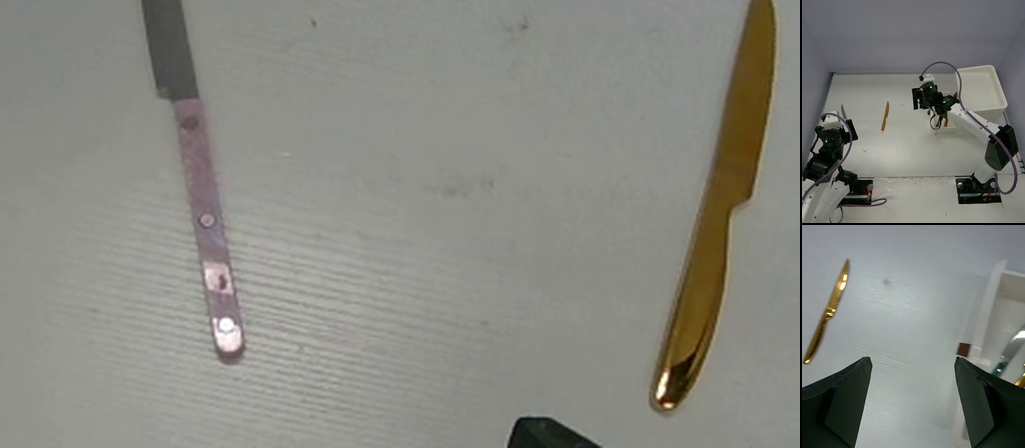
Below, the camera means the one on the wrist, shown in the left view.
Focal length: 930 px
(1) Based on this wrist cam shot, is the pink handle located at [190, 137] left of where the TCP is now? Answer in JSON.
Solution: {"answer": true}
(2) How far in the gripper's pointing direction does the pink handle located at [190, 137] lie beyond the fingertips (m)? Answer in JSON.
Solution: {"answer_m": 0.231}
